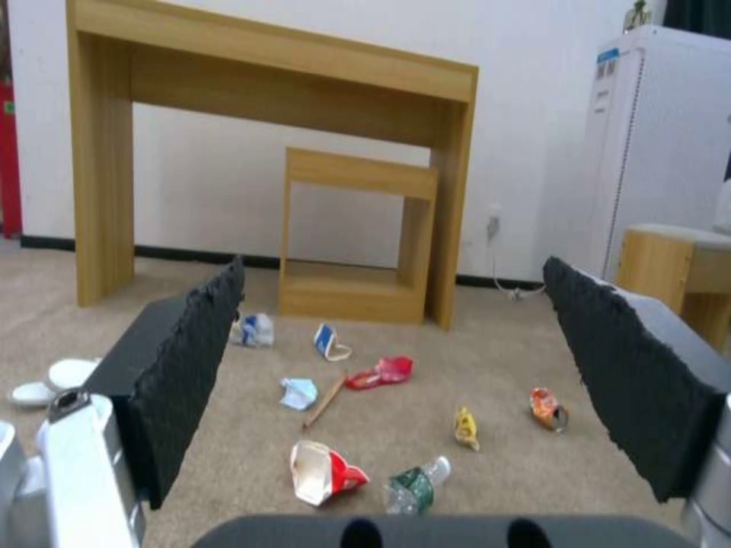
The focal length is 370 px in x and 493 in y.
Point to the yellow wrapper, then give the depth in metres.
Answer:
[466,425], 0.881 metres

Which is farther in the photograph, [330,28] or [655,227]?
[330,28]

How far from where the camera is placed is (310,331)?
1.301 meters

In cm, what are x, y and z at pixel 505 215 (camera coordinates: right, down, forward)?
(81.8, -25.3, 214.2)

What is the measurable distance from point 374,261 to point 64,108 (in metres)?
1.565

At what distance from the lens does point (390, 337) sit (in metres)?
1.353

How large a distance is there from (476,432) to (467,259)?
136.5 cm

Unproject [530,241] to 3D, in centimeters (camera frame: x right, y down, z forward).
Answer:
(98.6, -14.3, 219.4)

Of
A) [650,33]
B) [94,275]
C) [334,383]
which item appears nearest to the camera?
[334,383]

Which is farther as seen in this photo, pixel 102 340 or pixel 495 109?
pixel 495 109

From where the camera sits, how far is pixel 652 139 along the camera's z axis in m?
1.576

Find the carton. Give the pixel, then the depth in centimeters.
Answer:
[331, 343], 113.6 centimeters

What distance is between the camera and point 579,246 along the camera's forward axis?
5.887ft

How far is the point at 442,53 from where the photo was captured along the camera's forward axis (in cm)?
193.2

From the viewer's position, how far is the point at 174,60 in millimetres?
1450

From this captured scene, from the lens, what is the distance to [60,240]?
1.733m

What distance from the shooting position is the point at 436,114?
1.661 meters

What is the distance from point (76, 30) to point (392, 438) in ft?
4.261

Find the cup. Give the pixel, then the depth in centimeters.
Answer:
[324, 471], 65.3 centimeters

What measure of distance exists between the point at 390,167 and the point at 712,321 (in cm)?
132.4
